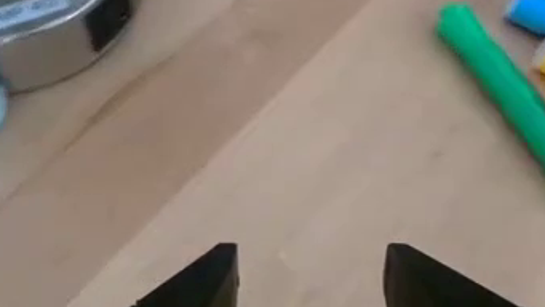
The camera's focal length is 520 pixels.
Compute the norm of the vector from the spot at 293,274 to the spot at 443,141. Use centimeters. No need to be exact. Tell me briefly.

Close to 10 centimetres.

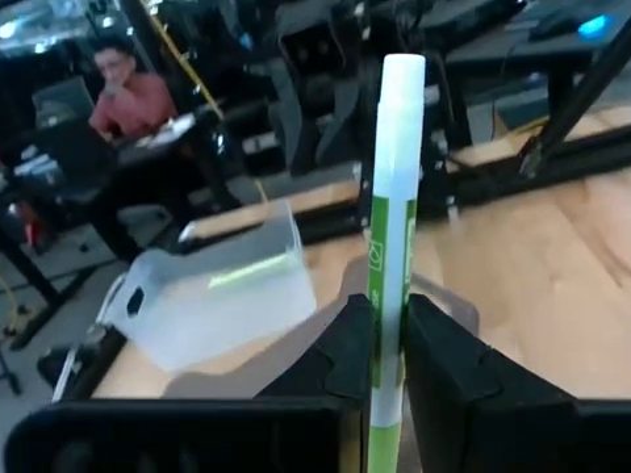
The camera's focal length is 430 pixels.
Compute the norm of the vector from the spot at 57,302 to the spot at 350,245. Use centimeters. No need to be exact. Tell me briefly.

Close to 283 centimetres.

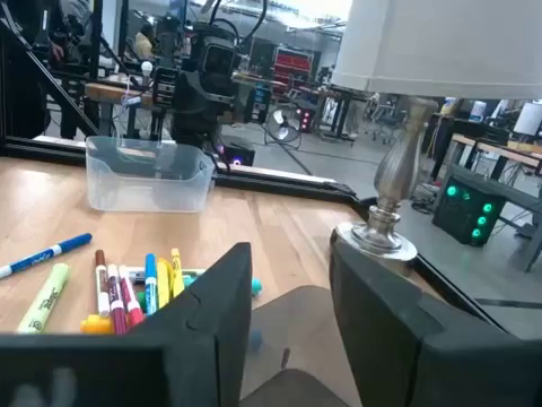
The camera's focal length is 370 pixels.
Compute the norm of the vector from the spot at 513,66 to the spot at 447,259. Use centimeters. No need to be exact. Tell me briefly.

Close to 236 centimetres.

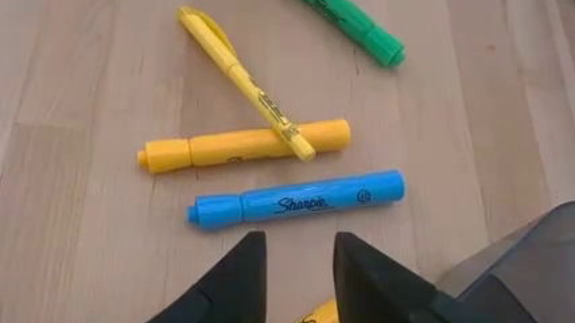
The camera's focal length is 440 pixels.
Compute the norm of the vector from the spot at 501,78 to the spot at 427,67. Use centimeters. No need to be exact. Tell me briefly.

Close to 6 centimetres.

